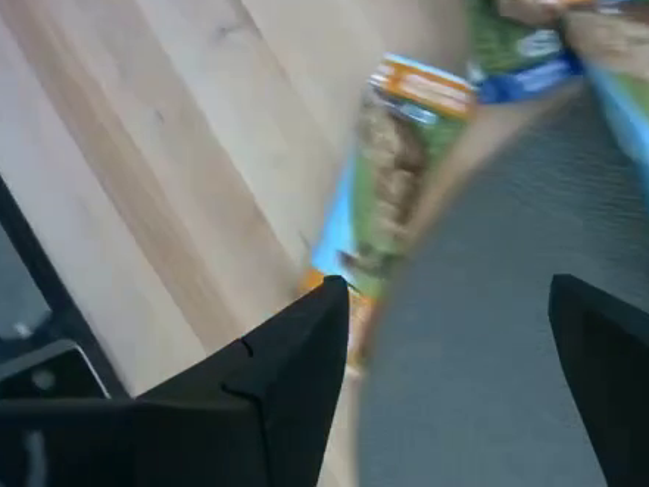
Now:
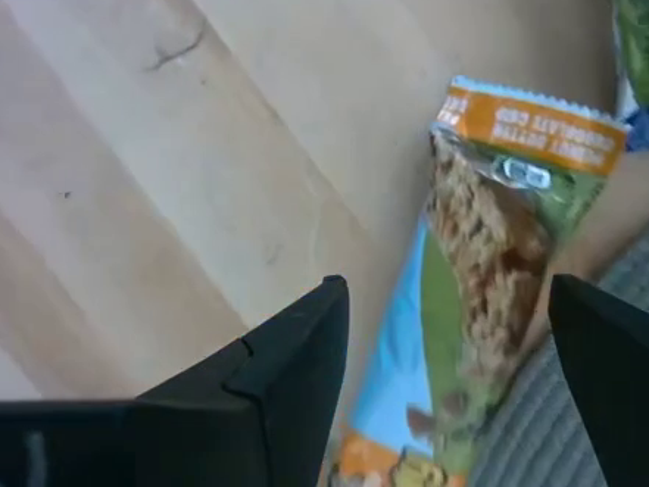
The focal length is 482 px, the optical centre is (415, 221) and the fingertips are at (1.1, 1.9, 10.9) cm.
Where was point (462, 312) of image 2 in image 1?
[372, 194]
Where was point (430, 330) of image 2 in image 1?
[351, 204]
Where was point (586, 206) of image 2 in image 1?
[453, 136]
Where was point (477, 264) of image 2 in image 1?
[382, 165]
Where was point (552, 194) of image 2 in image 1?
[433, 127]
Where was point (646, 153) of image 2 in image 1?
[495, 106]
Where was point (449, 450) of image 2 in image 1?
[363, 280]
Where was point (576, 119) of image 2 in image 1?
[449, 83]
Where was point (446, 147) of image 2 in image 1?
[371, 95]
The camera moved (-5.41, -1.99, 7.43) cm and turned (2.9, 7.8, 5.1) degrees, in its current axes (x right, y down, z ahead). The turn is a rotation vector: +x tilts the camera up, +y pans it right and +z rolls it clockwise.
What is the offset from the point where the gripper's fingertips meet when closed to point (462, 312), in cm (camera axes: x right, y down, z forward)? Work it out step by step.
Match in image 1: (372, 194)
Lens distortion: small
Corrected for the turn = (372, 194) rotated by (-2.9, -7.8, -5.1) degrees = (304, 225)
Disparity in x = 304 − 462 = -158 px
Pixels from centre = 304 − 415 = -111 px
Depth = (focal length × move right − pixels from centre × move ahead) / disparity = (482 × (-5.41) − (-111) × 7.43) / (-158) = (-2607.62 − (-824.73)) / (-158) = -1782.89 / (-158) = 11.3 cm
Right of the camera = (x − centre x) × depth / focal length = (462 − 415) × 11.3 / 482 = 1.1 cm
Down from the camera = (y − centre y) × depth / focal length = (312 − 221) × 11.3 / 482 = 2.1 cm
Offset = (right, down, depth) − fingertips = (1.1, 2.1, 11.3) − (1.1, 1.9, 10.9) = (0.0, 0.2, 0.4) cm
Is that point where the fingertips would close? yes
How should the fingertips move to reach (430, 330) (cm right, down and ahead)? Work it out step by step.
Match in image 1: (351, 204)
Lens distortion: small
Corrected for the turn = (351, 204) rotated by (-2.9, -7.8, -5.1) degrees = (282, 237)
Disparity in x = 282 − 430 = -148 px
Pixels from centre = 282 − 415 = -133 px
Depth = (focal length × move right − pixels from centre × move ahead) / disparity = (482 × (-5.41) − (-133) × 7.43) / (-148) = (-2607.62 − (-988.19)) / (-148) = -1619.43 / (-148) = 10.9 cm
Right of the camera = (x − centre x) × depth / focal length = (430 − 415) × 10.9 / 482 = 0.3 cm
Down from the camera = (y − centre y) × depth / focal length = (330 − 221) × 10.9 / 482 = 2.5 cm
Offset = (right, down, depth) − fingertips = (0.3, 2.5, 10.9) − (1.1, 1.9, 10.9) = (-0.8, 0.6, 0.0) cm
Is that point where the fingertips would close? yes
